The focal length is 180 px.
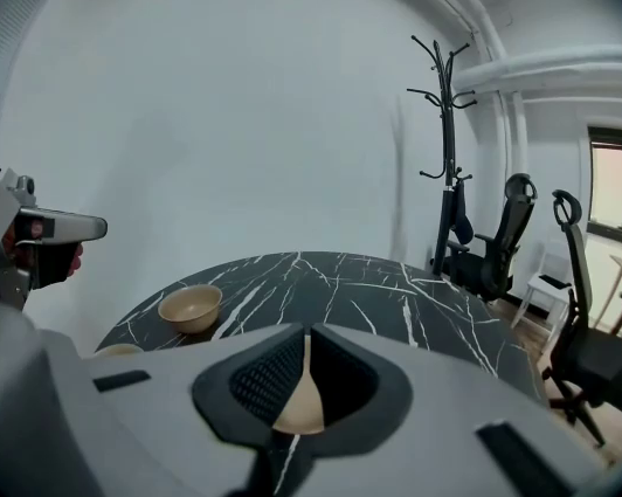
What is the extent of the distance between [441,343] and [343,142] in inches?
34.08

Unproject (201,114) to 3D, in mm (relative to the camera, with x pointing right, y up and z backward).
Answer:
(-443, 542, -528)

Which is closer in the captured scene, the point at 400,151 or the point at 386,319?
the point at 386,319

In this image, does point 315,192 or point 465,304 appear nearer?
point 465,304

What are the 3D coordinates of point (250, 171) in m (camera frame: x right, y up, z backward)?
(-0.251, 0.321, -0.670)

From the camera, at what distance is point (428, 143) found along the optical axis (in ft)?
3.128

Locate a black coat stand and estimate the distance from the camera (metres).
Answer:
(443, 119), 0.571 metres

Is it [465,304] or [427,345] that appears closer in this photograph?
[427,345]

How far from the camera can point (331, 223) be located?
0.868 meters

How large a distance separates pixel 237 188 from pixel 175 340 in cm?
60.0

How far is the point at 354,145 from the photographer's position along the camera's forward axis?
31.29 inches

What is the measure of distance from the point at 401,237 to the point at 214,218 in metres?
1.068

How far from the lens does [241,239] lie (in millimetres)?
733

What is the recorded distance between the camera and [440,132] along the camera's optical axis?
3.180 feet

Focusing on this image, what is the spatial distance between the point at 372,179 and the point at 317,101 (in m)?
0.486

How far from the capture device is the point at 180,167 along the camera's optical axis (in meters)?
0.565

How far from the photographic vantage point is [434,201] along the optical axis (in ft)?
3.606

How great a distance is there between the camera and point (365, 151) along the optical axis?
0.823m
